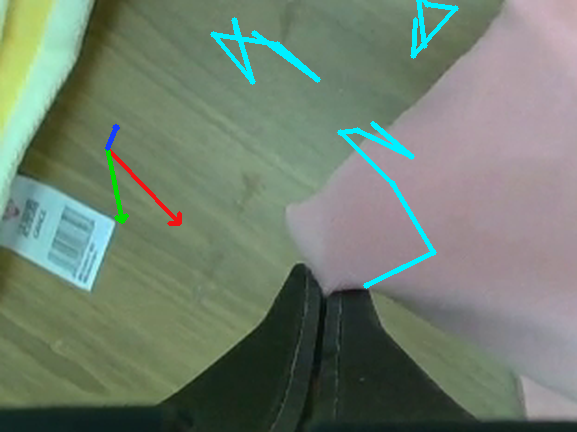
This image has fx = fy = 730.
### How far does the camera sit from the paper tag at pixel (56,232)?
10.6 in.

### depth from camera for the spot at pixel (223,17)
9.2 in.

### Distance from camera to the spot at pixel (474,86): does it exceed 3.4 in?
Yes.

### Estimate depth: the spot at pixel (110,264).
10.6 in.

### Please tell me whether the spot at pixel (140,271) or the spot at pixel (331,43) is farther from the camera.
The spot at pixel (140,271).

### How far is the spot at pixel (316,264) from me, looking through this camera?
5.7 in.

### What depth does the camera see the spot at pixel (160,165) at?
9.9 in.

